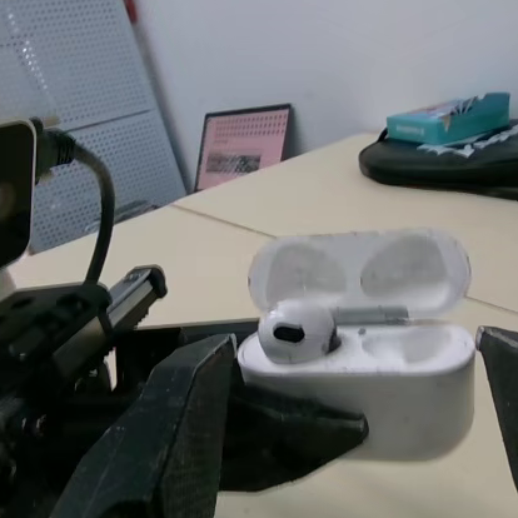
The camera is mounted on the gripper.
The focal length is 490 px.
Is the measured width of the lid below 0.4 inches? True or false?
=> False.
To land on the lid, should the earbud case at (398, 368) move up or down on screen?
=> Up.
Should the lid be slid right or left to be centred horizontally, assuming the camera doesn't move?
=> Left.
